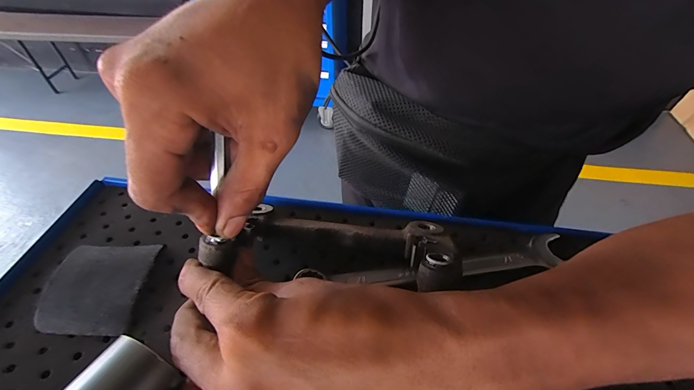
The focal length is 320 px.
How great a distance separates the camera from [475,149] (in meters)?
0.323

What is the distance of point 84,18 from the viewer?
1858mm

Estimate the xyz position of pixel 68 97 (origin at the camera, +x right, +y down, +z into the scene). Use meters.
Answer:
(-1.884, -0.657, 2.150)

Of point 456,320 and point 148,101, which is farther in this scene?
point 456,320

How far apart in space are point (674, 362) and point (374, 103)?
0.283 meters

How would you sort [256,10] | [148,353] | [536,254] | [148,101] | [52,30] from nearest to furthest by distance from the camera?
[148,101]
[256,10]
[148,353]
[536,254]
[52,30]

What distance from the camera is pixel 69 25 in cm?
180.4

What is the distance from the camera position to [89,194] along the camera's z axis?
277mm

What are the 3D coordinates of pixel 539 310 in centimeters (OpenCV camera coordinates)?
(8.9, 5.3, 14.7)

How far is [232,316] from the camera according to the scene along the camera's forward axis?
13.6cm

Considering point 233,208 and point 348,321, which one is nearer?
point 348,321

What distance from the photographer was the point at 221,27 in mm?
134

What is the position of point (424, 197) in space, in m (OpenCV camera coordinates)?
(0.087, 0.003, 0.360)

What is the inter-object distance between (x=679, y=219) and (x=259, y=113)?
0.883 feet

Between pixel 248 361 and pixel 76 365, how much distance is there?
14.4 cm

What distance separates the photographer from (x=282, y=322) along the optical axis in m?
0.135

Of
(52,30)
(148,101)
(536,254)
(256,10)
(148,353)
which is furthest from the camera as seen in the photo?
(52,30)

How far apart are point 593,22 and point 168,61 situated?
0.673ft

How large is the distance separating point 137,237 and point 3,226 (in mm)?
1760

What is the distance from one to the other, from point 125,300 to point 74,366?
42 millimetres

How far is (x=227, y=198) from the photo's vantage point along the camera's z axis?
0.567 feet

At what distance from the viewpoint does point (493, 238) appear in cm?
25.1
